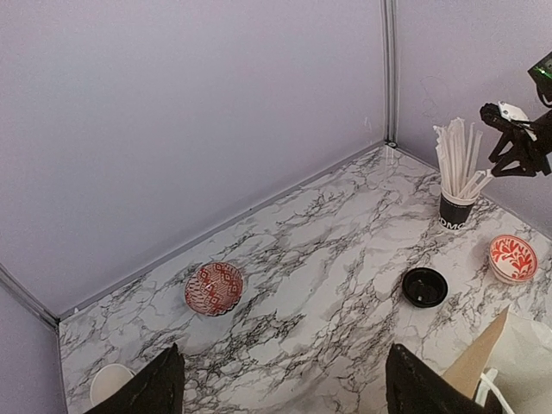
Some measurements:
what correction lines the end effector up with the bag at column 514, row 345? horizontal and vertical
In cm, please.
22.0 right, 10.9 down
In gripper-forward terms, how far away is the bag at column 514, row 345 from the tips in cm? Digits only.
6.3
